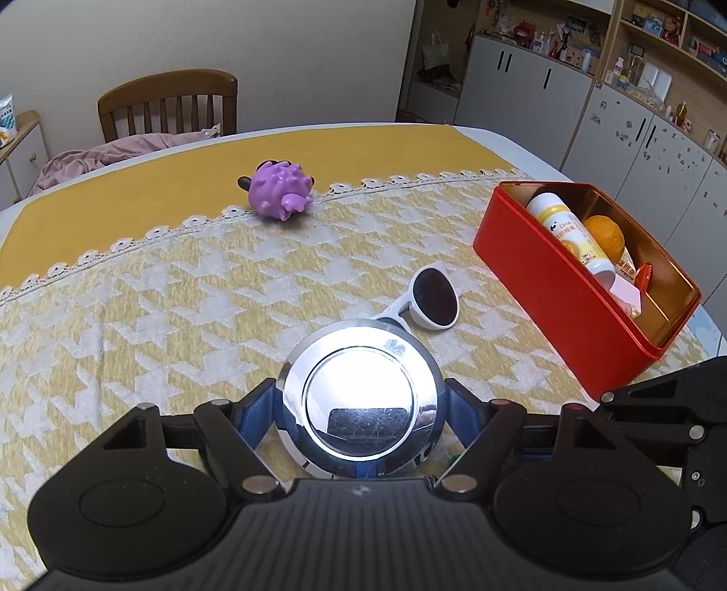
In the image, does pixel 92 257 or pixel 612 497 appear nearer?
pixel 612 497

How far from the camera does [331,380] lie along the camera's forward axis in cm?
13.5

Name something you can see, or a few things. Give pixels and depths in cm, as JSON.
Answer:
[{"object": "houndstooth cloth", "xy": [159, 318], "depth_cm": 19.4}, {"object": "round chrome tin", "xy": [361, 400], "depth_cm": 13.2}]

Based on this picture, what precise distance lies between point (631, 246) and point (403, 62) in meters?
1.174

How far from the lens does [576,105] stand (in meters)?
1.465

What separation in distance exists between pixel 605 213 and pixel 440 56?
297.3cm

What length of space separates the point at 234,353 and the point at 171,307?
61 mm

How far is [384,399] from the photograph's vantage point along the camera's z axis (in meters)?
0.132

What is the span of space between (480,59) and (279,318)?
2619 mm

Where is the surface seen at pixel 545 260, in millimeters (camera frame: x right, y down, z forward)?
(130, -30, 212)

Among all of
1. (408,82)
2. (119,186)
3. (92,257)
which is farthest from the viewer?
(408,82)

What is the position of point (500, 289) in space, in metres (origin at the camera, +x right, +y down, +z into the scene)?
(0.112, -0.011, 0.255)

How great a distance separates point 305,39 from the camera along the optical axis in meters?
0.844

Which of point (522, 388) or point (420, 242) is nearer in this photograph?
point (522, 388)

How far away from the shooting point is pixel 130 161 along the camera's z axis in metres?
0.336

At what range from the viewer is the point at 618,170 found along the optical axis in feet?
4.631

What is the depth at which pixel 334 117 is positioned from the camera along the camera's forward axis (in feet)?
3.680

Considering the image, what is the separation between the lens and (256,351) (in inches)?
7.52
